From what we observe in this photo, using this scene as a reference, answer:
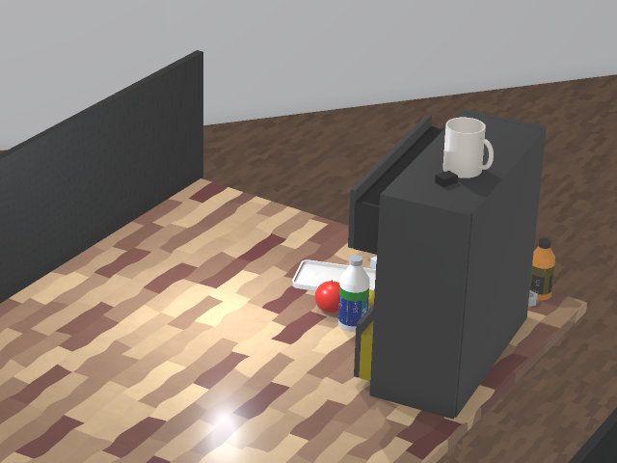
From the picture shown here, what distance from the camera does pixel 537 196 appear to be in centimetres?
394.6

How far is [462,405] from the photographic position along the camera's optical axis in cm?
376.5

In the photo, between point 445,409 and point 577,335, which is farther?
point 577,335

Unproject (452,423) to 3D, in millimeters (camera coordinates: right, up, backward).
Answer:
(307, -410, -3721)

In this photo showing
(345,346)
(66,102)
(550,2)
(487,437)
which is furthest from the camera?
(550,2)

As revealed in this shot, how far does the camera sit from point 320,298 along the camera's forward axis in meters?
4.076

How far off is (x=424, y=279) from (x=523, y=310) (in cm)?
53.1

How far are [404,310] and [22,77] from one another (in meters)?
3.552

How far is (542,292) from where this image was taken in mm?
4180

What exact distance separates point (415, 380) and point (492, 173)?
472 mm

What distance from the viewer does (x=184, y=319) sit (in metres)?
4.067

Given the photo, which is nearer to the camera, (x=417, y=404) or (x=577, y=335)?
(x=417, y=404)

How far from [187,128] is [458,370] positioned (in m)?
1.239

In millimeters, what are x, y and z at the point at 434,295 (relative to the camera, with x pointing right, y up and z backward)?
(261, -133, -3622)

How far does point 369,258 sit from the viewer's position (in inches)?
171.11

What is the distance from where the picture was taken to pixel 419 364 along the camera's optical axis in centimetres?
371.3

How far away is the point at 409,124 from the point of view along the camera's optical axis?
7.308m
